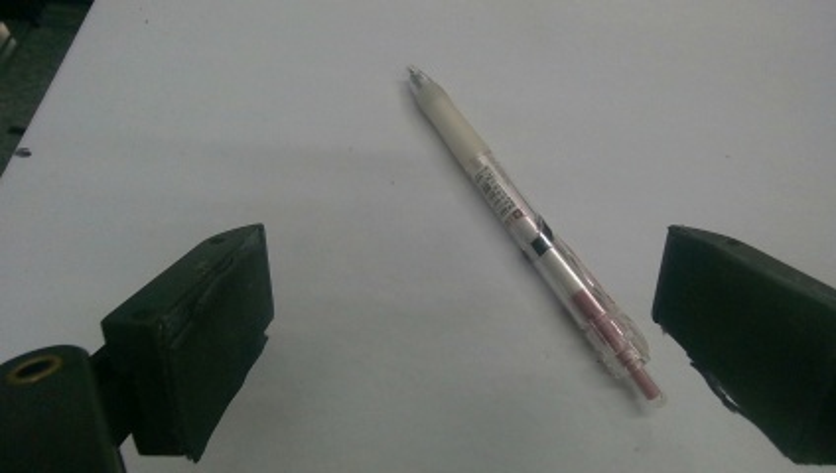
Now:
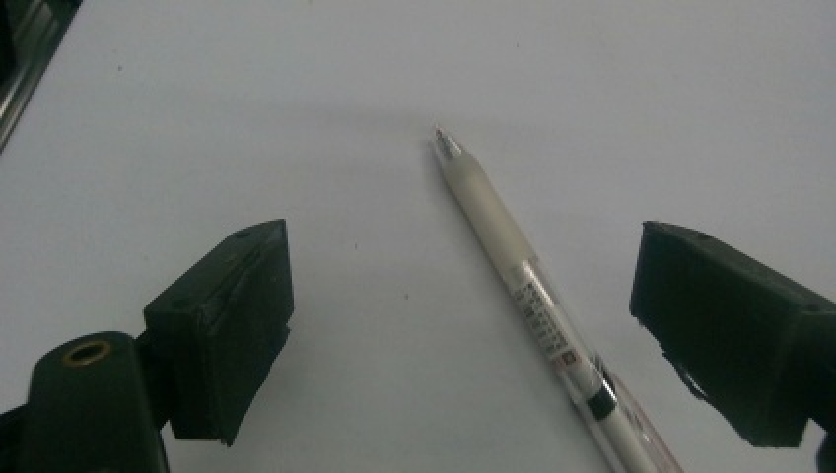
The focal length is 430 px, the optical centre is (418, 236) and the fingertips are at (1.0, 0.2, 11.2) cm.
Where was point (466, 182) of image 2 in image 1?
[433, 102]
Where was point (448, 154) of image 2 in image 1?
[418, 84]
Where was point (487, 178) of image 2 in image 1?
[451, 101]
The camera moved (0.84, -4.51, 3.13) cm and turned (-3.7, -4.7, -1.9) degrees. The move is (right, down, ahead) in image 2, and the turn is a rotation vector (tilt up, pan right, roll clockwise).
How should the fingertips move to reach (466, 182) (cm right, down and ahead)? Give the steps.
Match in image 1: (433, 102)
Lens distortion: small
With the camera's turn undone = (433, 102) rotated by (3.7, 4.7, 1.9) degrees = (474, 71)
Disparity in y = 71 - 182 = -111 px
Pixels from centre = 71 - 236 = -165 px
Depth = (focal length × move down - pixels from centre × move ahead) / disparity = (430 × (-4.51) - (-165) × 3.13) / (-111) = (-1939.3 - (-516.45)) / (-111) = -1422.85 / (-111) = 12.8 cm
Right of the camera = (x - centre x) × depth / focal length = (466 - 418) × 12.8 / 430 = 1.4 cm
Down from the camera = (y - centre y) × depth / focal length = (182 - 236) × 12.8 / 430 = -1.6 cm
From the fingertips = (right, down, depth) - fingertips = (1.4, -1.6, 12.8) - (1.0, 0.2, 11.2) = (0.4, -1.8, 1.6) cm
If I closed now, would that point be between the fingertips? no
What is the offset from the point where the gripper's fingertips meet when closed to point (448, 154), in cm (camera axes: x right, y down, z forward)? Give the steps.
Match in image 1: (418, 84)
Lens distortion: small
With the camera's turn undone = (418, 84) rotated by (3.7, 4.7, 1.9) degrees = (459, 52)
Disparity in y = 52 - 154 = -102 px
Pixels from centre = 52 - 236 = -184 px
Depth = (focal length × move down - pixels from centre × move ahead) / disparity = (430 × (-4.51) - (-184) × 3.13) / (-102) = (-1939.3 - (-575.92)) / (-102) = -1363.38 / (-102) = 13.4 cm
Right of the camera = (x - centre x) × depth / focal length = (448 - 418) × 13.4 / 430 = 0.9 cm
Down from the camera = (y - centre y) × depth / focal length = (154 - 236) × 13.4 / 430 = -2.6 cm
From the fingertips = (right, down, depth) - fingertips = (0.9, -2.6, 13.4) - (1.0, 0.2, 11.2) = (-0.1, -2.8, 2.2) cm
If I closed now, would that point be between the fingertips? no
